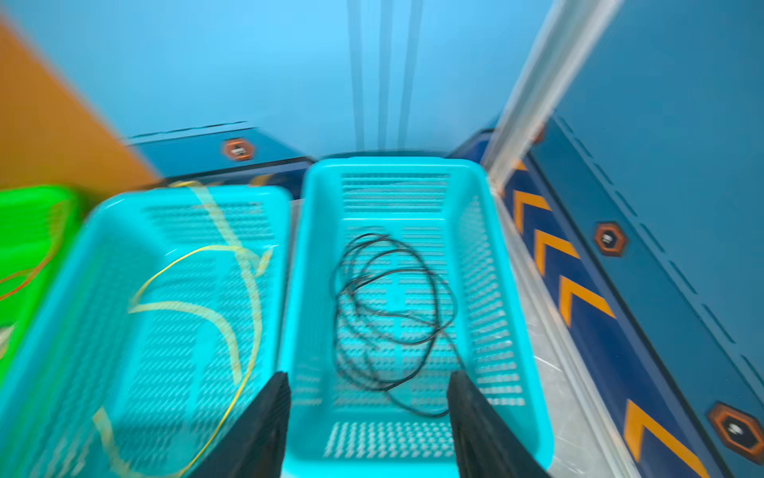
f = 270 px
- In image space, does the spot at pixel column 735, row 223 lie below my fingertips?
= no
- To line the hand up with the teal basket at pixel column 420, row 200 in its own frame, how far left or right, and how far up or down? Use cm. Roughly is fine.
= 8 right, 7 down
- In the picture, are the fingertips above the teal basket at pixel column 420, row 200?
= no
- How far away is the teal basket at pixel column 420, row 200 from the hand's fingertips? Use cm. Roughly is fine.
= 38
